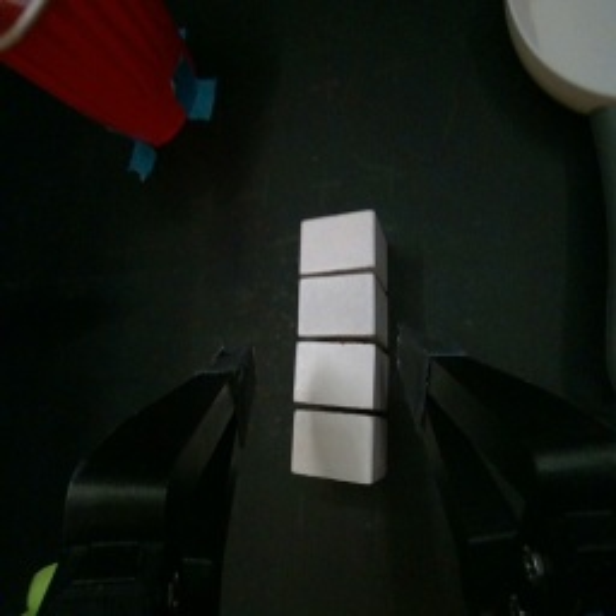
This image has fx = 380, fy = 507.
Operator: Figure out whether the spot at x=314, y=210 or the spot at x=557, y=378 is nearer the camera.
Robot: The spot at x=557, y=378, I think.
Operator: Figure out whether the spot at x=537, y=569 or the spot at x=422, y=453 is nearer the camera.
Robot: The spot at x=537, y=569, I think.
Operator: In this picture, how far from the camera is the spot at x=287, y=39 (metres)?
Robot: Close to 0.249 metres.
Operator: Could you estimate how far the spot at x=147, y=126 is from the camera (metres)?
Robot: About 0.257 metres from the camera.
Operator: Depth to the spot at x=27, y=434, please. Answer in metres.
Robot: The depth is 0.283 metres.
